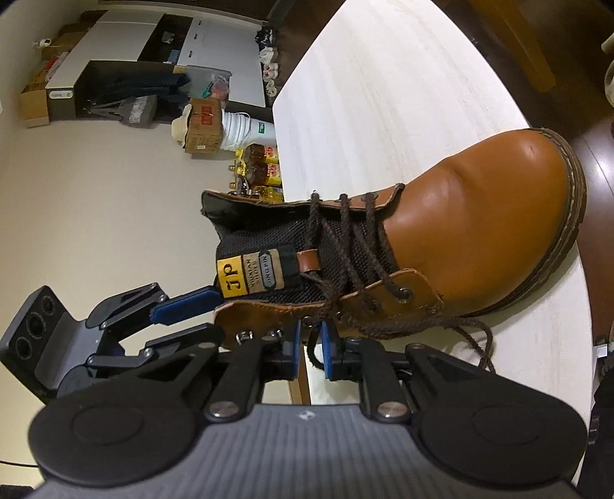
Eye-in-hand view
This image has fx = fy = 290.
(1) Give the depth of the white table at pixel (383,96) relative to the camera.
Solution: 306 millimetres
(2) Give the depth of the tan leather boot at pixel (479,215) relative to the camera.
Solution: 149 millimetres
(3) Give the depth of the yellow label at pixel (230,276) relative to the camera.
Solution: 205 millimetres
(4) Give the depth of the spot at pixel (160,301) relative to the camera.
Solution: 215 millimetres
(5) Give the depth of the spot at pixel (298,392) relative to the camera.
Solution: 1771 millimetres
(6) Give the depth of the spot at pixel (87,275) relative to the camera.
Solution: 1393 millimetres
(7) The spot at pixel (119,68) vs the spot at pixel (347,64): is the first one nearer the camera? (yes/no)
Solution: No
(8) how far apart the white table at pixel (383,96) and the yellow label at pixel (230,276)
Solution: 284 millimetres
